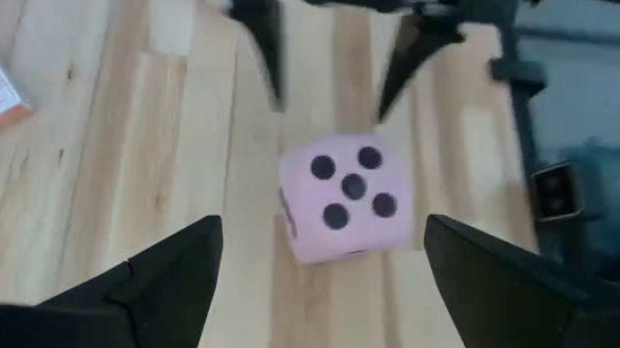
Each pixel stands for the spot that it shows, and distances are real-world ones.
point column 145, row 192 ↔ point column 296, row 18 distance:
21.2 cm.
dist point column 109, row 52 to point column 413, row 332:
35.0 cm.
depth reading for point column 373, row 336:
28.3 cm.
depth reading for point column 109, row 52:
31.9 cm.
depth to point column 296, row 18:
34.9 cm.
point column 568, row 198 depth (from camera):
30.4 cm.
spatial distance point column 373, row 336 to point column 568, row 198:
19.4 cm.
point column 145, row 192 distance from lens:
29.2 cm.
